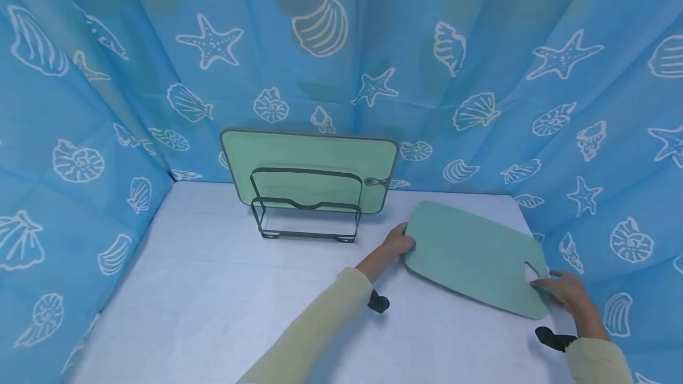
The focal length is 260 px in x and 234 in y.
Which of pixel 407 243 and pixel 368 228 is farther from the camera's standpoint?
pixel 368 228

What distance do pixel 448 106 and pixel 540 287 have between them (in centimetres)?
49.2

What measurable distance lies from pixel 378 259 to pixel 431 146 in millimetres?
334

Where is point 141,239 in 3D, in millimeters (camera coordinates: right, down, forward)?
(-469, 126, 640)

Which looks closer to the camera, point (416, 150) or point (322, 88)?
point (322, 88)

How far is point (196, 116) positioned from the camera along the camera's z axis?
570 mm

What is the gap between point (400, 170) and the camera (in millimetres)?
720

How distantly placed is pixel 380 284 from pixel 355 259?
8.3cm

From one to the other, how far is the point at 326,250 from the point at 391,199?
243 mm

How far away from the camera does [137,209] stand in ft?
1.99

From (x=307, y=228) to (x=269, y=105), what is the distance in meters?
0.33

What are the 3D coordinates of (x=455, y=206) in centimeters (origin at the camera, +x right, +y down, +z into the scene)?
(32.2, 4.0, 71.2)

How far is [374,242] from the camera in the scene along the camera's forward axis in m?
0.67

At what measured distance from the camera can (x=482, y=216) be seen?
2.244ft

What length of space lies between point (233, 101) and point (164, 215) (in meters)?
0.38

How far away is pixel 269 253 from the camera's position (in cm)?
64.1

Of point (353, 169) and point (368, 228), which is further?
point (368, 228)

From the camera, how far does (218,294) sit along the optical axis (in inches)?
22.57

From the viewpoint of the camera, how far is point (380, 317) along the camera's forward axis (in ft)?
1.83

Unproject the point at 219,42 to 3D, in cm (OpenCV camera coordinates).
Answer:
(-19.6, -27.9, 44.4)

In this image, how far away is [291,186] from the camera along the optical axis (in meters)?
0.64
